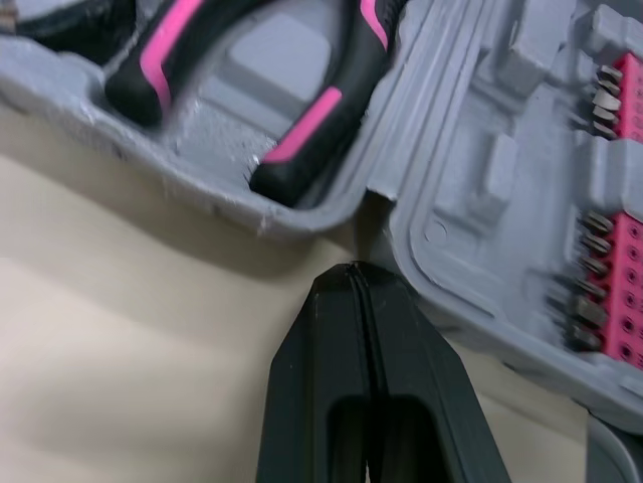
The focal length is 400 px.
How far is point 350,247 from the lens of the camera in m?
0.097

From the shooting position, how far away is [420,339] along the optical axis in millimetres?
65

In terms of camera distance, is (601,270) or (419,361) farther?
(601,270)

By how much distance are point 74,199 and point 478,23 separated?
0.122 m

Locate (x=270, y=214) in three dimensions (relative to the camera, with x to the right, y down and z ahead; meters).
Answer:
(-0.010, -0.005, 0.081)

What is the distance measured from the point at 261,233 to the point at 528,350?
0.212 ft

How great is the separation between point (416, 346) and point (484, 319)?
0.030 m

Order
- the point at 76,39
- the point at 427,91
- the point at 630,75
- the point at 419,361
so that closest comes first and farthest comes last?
the point at 419,361 → the point at 76,39 → the point at 427,91 → the point at 630,75

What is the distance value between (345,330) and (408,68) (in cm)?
7.4

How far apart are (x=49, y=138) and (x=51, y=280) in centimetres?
3.0

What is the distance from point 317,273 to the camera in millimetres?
93

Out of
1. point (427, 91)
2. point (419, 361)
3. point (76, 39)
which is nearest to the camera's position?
point (419, 361)

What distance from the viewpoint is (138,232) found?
8.5cm

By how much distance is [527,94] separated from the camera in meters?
0.119

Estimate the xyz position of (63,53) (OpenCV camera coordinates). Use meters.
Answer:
(-0.051, -0.038, 0.079)

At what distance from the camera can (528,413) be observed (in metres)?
0.099

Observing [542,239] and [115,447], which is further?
[542,239]

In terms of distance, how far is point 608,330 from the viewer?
0.320 ft

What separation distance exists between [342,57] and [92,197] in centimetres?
7.0

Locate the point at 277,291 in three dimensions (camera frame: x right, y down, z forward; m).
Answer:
(-0.009, 0.011, 0.089)

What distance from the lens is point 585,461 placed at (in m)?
0.098

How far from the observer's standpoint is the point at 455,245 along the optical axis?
0.321 ft

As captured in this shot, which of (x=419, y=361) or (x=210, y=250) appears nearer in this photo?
(x=419, y=361)
